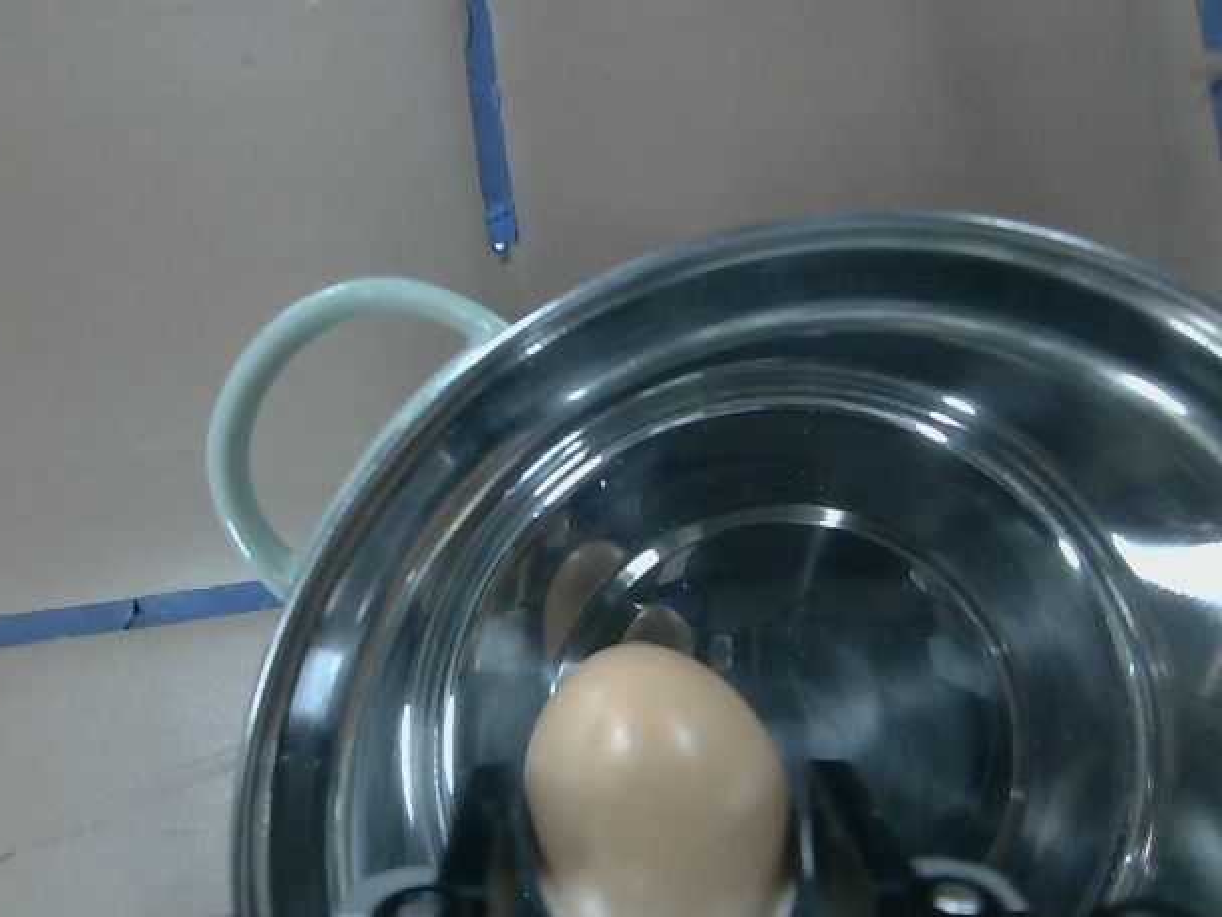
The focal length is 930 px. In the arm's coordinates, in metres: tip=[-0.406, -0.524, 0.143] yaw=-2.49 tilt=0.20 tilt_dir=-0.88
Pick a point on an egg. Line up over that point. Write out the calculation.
Egg: pixel (656, 785)
Spot straight below the gripper: (656, 820)
Offset right in the image: about 0.000 m
Offset up in the image: about 0.006 m
Image right, in the arm's axes = (cos(yaw), sin(yaw)) = (cos(-2.49), sin(-2.49)) = (-0.795, -0.606)
Image up, in the arm's axes = (-sin(yaw), cos(yaw)) = (0.606, -0.795)
Move = offset right * image right + offset up * image up = 0.000 * (-0.795, -0.606) + 0.006 * (0.606, -0.795) = (0.004, -0.005) m
Target = tip + move = (-0.406, -0.524) + (0.004, -0.005) = (-0.402, -0.529) m
Distance to move = sqrt(0.004^2 + (-0.005)^2) = 0.006 m
Lined up before the move (within 0.02 m)? 0.006 < 0.02, so yes
